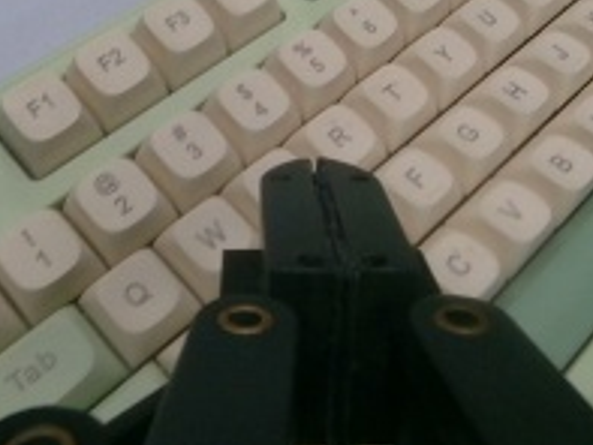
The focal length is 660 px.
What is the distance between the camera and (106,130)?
14.6 cm

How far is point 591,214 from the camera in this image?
0.484 feet

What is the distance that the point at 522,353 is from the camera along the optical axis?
6.5 cm

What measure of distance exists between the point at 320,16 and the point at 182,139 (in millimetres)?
57

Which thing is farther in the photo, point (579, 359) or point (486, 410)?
point (579, 359)

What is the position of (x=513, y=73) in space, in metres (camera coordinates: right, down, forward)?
(0.053, -0.037, 0.163)

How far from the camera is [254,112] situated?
5.68 inches

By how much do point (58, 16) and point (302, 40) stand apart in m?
0.091

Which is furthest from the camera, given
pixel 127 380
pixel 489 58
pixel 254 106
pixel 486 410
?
pixel 489 58

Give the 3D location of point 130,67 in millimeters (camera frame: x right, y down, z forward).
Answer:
(-37, -35, 143)

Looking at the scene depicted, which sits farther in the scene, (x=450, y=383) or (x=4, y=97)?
(x=4, y=97)

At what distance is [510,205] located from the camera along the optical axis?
5.69 inches

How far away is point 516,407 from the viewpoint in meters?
0.058

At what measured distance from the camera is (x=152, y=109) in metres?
0.148

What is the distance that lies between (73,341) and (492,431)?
0.085 m

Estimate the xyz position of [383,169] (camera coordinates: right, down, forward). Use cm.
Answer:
(1.9, -1.2, 14.7)

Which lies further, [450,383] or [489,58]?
[489,58]

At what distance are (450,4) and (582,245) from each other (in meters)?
0.072

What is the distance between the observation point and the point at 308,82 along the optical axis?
150mm

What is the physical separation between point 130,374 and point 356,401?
60 millimetres

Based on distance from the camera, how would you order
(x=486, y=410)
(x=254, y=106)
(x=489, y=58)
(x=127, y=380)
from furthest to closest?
(x=489, y=58) → (x=254, y=106) → (x=127, y=380) → (x=486, y=410)

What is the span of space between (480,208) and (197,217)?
0.199 ft

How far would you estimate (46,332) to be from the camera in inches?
4.66
